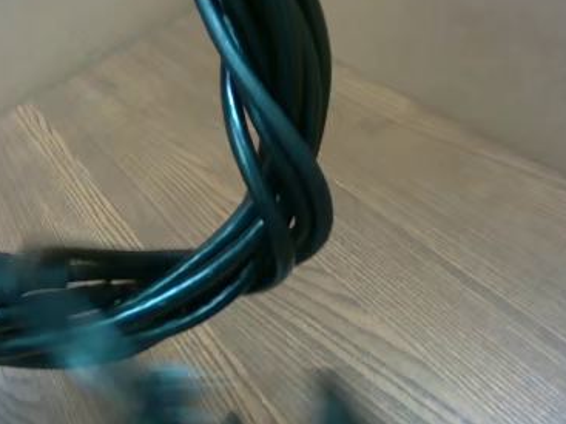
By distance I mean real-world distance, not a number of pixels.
Input: need distance the spot at pixel (168,48) to the spot at pixel (286,40)
Output: 80.7 cm
Input: Is the spot at pixel (299,346) nearer than 92 cm to the camera or not? Answer yes or no.
Output: yes
Input: How do the spot at pixel (400,84) and the spot at pixel (249,350) compare, which is closer to the camera?
Output: the spot at pixel (249,350)
Input: which is nearer, the spot at pixel (168,48) or the spot at pixel (432,393)
Output: the spot at pixel (432,393)
Input: From the spot at pixel (249,350), how far is the spot at pixel (167,295)?
Output: 35.1 cm
Input: Check whether the distance from the camera to the spot at pixel (167,295) is below 30 cm. Answer yes or no.
Output: yes
